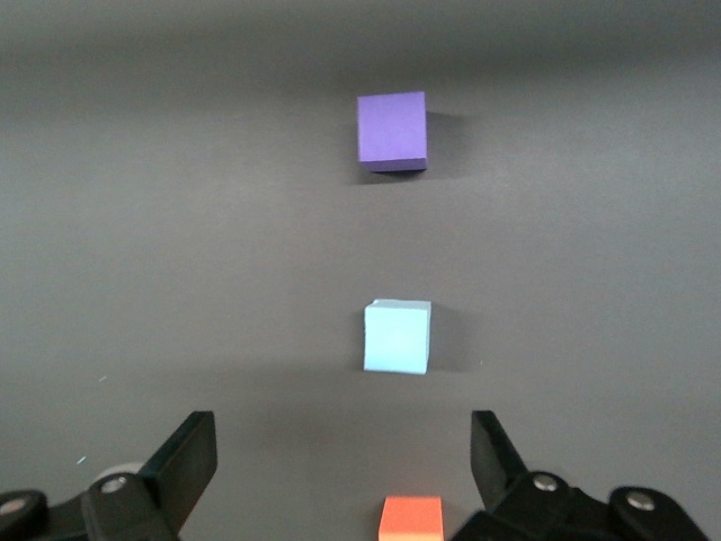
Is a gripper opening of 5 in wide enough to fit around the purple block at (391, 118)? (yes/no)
yes
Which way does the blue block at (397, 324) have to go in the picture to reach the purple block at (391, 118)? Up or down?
up
